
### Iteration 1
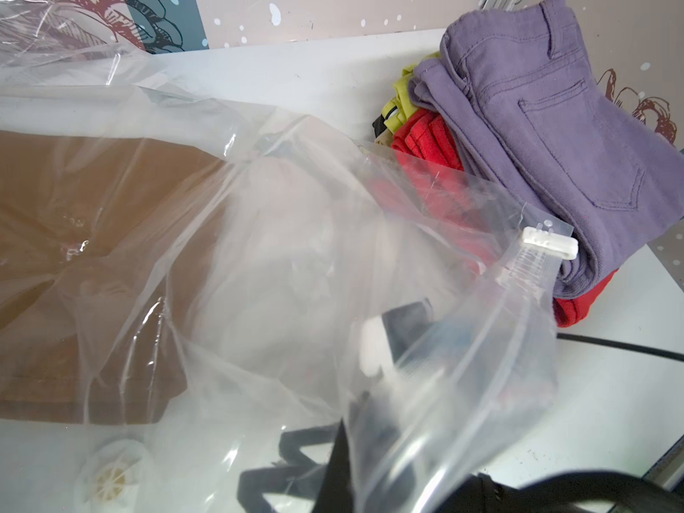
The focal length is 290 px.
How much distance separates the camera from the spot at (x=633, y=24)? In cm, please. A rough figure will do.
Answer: approximately 41 cm
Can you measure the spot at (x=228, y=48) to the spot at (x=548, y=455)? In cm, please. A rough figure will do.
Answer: approximately 66 cm

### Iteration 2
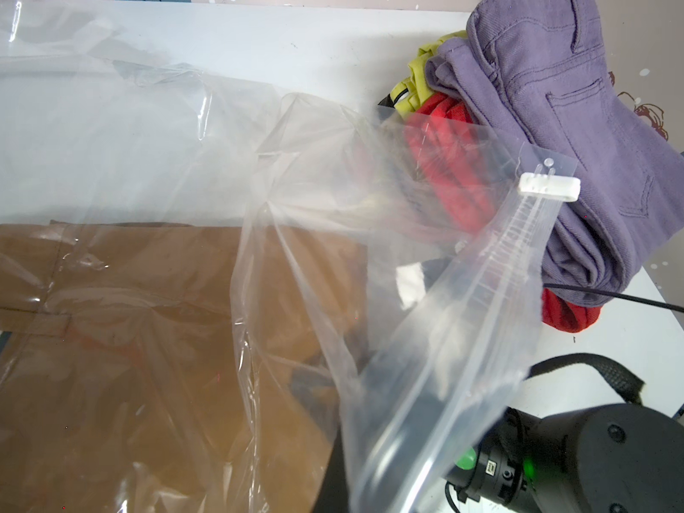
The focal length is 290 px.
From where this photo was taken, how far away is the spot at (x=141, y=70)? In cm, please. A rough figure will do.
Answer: approximately 33 cm
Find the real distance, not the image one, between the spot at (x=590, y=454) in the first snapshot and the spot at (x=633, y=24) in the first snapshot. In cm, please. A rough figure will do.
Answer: approximately 58 cm
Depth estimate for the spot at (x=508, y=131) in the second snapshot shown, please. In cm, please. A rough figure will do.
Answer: approximately 22 cm
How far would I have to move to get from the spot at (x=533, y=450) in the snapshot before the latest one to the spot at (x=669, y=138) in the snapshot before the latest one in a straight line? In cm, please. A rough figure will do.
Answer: approximately 49 cm
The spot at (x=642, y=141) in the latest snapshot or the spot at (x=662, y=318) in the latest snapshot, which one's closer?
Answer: the spot at (x=642, y=141) in the latest snapshot
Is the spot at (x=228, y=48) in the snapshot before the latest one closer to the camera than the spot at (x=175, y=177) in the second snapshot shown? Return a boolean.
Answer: false
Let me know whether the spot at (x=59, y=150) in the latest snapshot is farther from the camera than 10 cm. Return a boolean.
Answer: true
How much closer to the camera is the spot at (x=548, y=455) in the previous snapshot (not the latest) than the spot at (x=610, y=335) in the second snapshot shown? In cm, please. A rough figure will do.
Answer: 8 cm
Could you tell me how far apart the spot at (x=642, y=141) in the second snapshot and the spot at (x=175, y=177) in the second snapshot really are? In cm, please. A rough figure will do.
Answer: approximately 49 cm
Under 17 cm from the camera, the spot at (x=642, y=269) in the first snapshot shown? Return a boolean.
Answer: false
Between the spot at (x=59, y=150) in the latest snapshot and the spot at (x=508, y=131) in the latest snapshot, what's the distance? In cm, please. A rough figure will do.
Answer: approximately 41 cm
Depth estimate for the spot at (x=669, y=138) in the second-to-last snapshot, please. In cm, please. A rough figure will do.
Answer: approximately 41 cm
